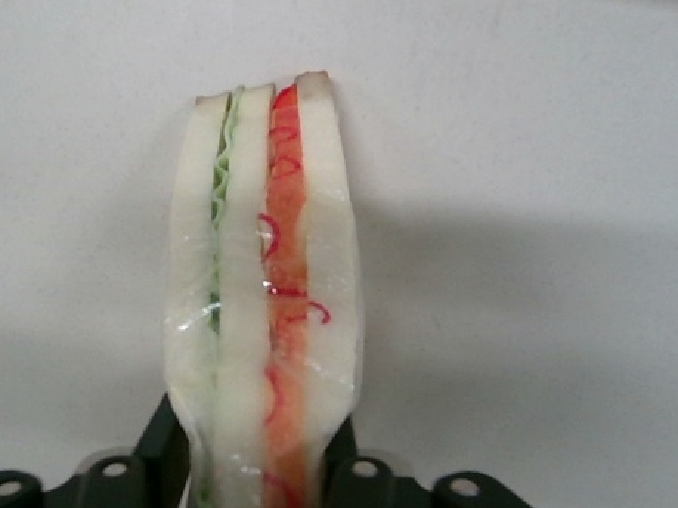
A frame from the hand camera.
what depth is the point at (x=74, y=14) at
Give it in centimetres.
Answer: Approximately 18.5 cm
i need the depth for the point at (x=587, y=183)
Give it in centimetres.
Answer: Approximately 20.4 cm
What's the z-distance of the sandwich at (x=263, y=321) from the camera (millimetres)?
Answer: Approximately 132 mm
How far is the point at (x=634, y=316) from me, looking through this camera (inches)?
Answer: Approximately 8.5 in
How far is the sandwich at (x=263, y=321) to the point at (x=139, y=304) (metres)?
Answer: Approximately 0.096 m
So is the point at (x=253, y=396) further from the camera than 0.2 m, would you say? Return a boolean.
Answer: False
